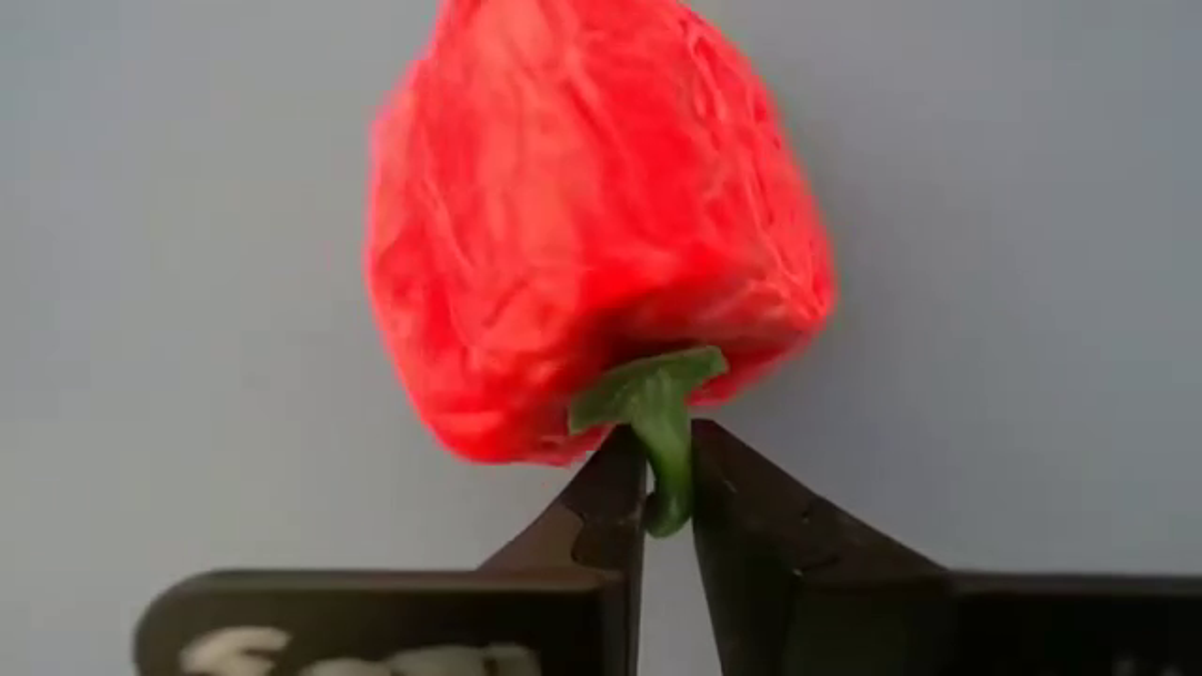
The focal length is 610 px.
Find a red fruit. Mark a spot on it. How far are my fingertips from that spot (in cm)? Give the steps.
Where the fingertips would meet: pixel (662, 445), depth ≈ 10.9 cm
Red fruit: pixel (594, 231), depth ≈ 7.9 cm
Forward = object depth - fingertip depth = 7.9 - 10.9 = -3.0 cm
Right of the fingertips ≈ -1.2 cm
Down from the fingertips ≈ -3.3 cm
Distance = sqrt(forward^2 + right^2 + down^2) = sqrt((-3.0)^2 + (-1.2)^2 + (-3.3)^2) = 4.6 cm
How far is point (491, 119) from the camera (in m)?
0.088
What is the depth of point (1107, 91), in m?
0.112
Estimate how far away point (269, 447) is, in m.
0.190
